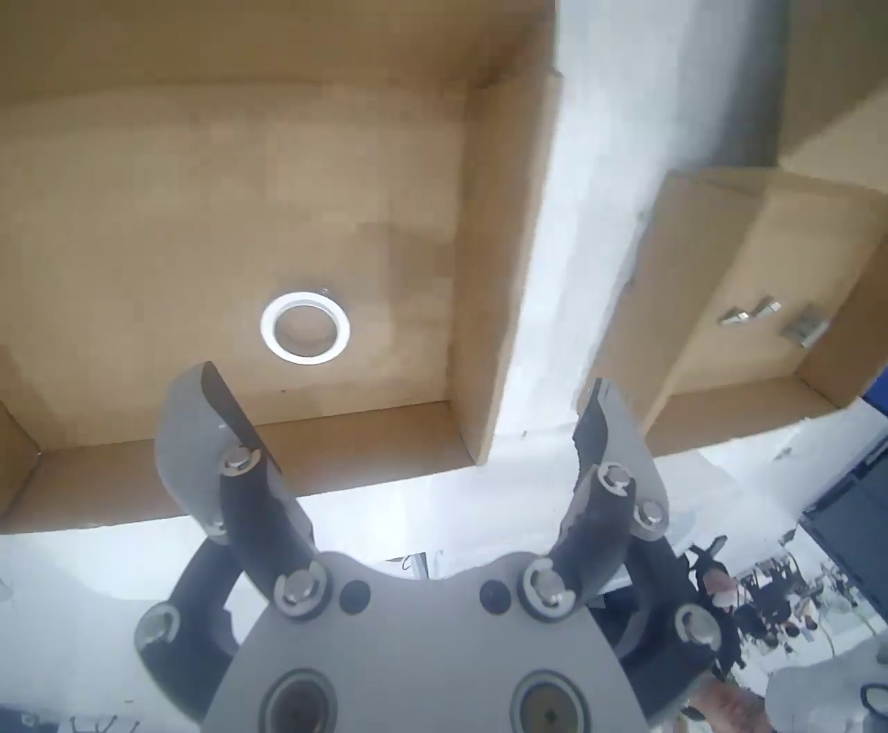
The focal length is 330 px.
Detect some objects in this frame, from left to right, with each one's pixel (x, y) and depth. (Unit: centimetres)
- silver metal fitting: [161, 622]; 6.6 cm
- cardboard box: [169, 171]; 14.9 cm
- silver metal fitting: [237, 460]; 7.5 cm
- white ring: [271, 314]; 18.6 cm
- silver metal fitting: [298, 594]; 5.7 cm
- silver metal fitting: [543, 700]; 4.6 cm
- silver metal fitting: [546, 593]; 5.7 cm
- silver metal fitting: [615, 477]; 8.2 cm
- silver metal fitting: [650, 514]; 7.8 cm

